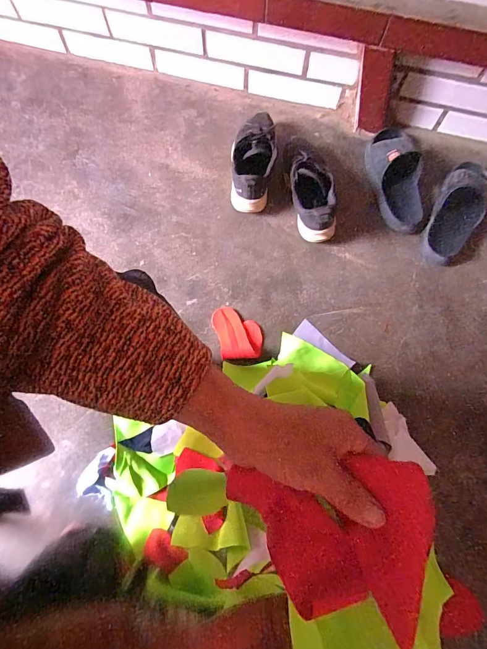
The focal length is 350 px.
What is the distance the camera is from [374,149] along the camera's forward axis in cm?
84.3

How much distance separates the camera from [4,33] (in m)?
0.919

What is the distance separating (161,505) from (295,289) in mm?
506

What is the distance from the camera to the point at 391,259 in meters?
0.798

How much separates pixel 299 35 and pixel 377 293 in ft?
1.907

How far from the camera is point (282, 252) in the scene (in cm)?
80.4

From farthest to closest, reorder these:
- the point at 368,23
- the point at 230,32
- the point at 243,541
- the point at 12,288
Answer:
the point at 230,32 → the point at 368,23 → the point at 243,541 → the point at 12,288

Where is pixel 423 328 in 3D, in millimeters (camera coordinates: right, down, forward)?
(388, 9, 757)

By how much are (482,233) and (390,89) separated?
1.298 feet

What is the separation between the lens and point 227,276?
78.8 centimetres

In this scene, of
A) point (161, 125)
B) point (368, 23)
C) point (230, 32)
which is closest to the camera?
point (368, 23)

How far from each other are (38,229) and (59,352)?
84 millimetres

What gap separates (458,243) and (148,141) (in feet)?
2.568

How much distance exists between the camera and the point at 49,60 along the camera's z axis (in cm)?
93.0

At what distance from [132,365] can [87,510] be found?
58.2cm

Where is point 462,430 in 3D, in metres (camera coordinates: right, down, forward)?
(0.448, 0.217, 0.716)

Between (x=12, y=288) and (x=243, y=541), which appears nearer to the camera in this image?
(x=12, y=288)

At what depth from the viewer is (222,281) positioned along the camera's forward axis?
78.5 cm

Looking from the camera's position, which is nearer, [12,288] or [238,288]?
[12,288]

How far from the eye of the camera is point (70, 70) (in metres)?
0.920

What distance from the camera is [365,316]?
765 mm

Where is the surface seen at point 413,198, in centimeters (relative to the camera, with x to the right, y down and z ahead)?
(39.0, -29.0, 80.4)
